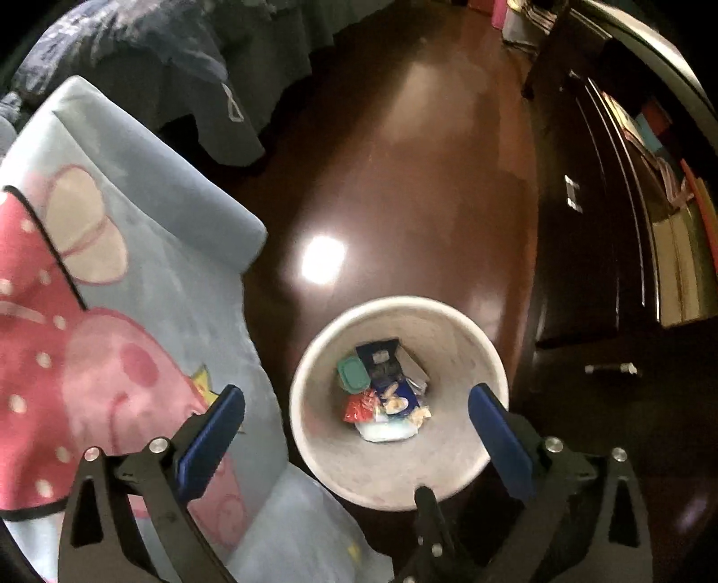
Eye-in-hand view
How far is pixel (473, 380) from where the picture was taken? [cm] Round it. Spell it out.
thirty centimetres
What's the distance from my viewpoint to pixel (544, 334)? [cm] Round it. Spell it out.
forty-two centimetres
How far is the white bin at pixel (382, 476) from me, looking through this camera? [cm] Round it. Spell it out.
twenty-nine centimetres
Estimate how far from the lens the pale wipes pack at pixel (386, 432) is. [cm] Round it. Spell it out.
forty centimetres
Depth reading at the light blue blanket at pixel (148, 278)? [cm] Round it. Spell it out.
fifteen centimetres
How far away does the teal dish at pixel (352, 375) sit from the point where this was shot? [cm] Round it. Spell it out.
forty-one centimetres
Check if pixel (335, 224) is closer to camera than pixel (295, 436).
nope
